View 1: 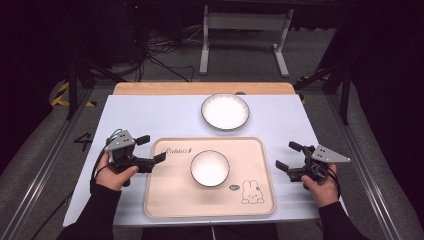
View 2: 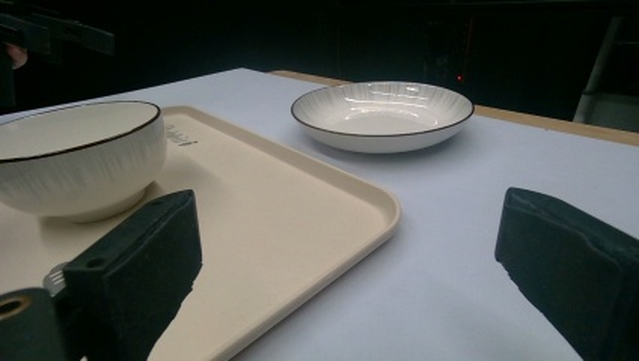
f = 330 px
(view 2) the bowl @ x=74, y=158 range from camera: 19 cm
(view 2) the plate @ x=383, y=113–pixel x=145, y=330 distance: 36 cm
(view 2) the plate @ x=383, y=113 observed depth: 39 cm
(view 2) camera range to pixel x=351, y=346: 14 cm
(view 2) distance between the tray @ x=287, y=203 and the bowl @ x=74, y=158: 13 cm
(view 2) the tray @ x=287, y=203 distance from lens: 24 cm
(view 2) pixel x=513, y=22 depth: 115 cm
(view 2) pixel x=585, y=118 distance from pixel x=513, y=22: 57 cm
